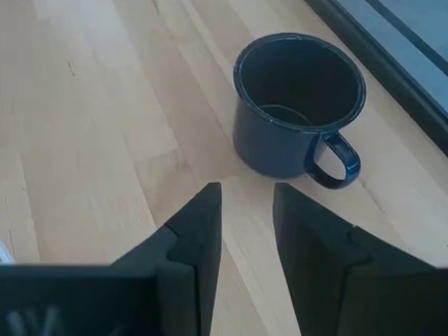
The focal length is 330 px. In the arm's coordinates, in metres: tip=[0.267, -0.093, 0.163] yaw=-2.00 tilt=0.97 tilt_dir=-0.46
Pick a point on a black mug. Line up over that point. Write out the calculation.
Black mug: at (299, 105)
Where the gripper would land: (219, 308)
Gap right in the image: about 0.079 m
Gap up in the image: about 0.181 m
Image right, in the arm's axes = (cos(yaw), sin(yaw)) = (cos(-2.00), sin(-2.00)) = (-0.416, -0.909)
Image up, in the arm's axes = (-sin(yaw), cos(yaw)) = (0.909, -0.416)
Move = gap right * image right + gap up * image up = 0.079 * (-0.416, -0.909) + 0.181 * (0.909, -0.416) = (0.132, -0.147) m
Target = tip + move = (0.267, -0.093) + (0.132, -0.147) = (0.399, -0.240) m
Distance to move = sqrt(0.132^2 + (-0.147)^2) = 0.198 m
Lined up to begin with (within 0.02 m)? 0.198 >= 0.02, so no
